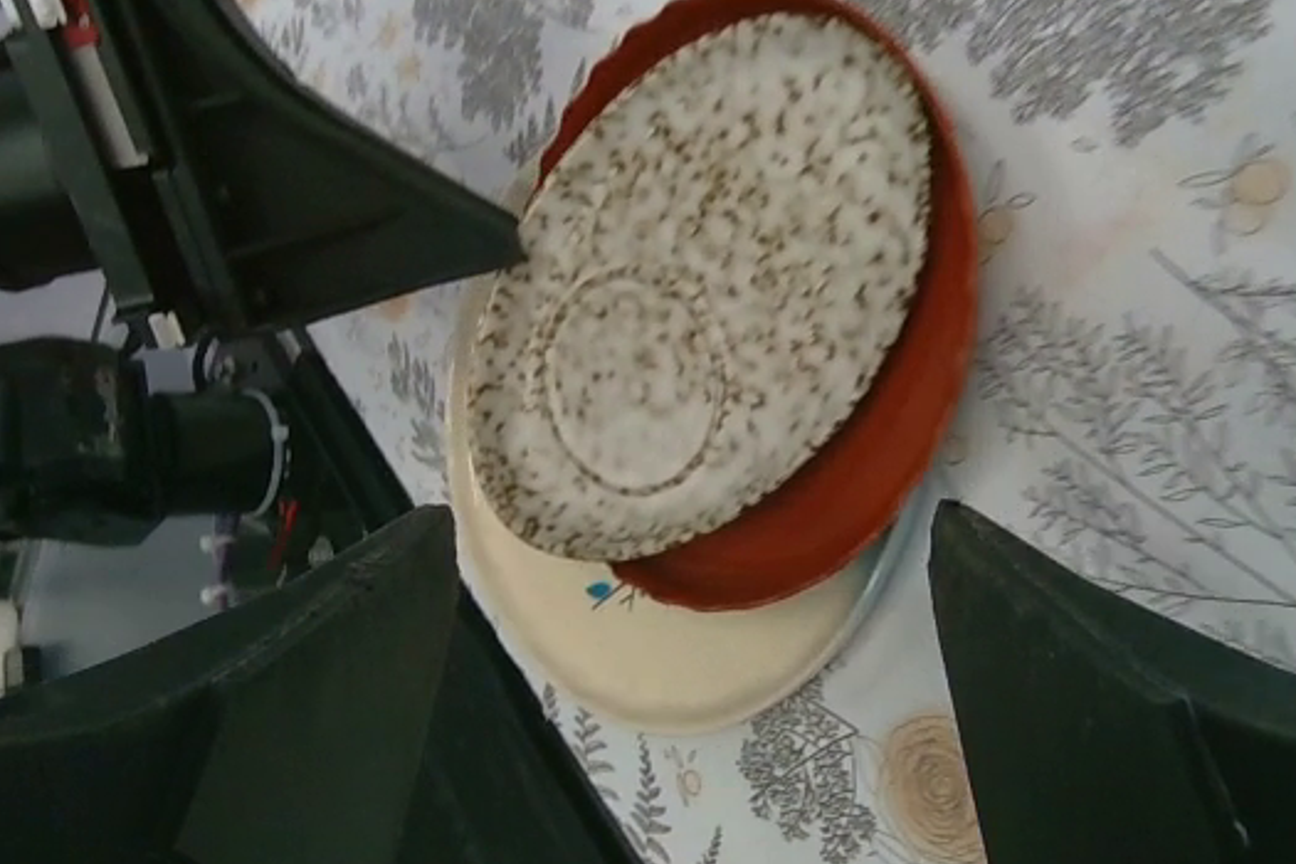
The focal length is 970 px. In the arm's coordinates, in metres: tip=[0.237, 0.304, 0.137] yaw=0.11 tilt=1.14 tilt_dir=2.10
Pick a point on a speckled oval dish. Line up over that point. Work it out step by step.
Speckled oval dish: pixel (704, 312)
Going straight down, the gripper lands at: (1029, 519)
Error right in the picture ≈ -0.074 m
Error up in the picture ≈ 0.056 m
Picture right, in the arm's axes = (cos(yaw), sin(yaw)) = (cos(0.11), sin(0.11)) = (0.994, 0.110)
Picture up, in the arm's axes = (-sin(yaw), cos(yaw)) = (-0.110, 0.994)
Move = error right × picture right + error up × picture up = -0.074 × (0.994, 0.110) + 0.056 × (-0.110, 0.994) = (-0.080, 0.048) m
Target = tip + move = (0.237, 0.304) + (-0.080, 0.048) = (0.157, 0.352) m
Length of the move = √((-0.080)² + 0.048²) = 0.093 m
Lined up to begin with (within 0.02 m)? 0.093 ≥ 0.02, so no
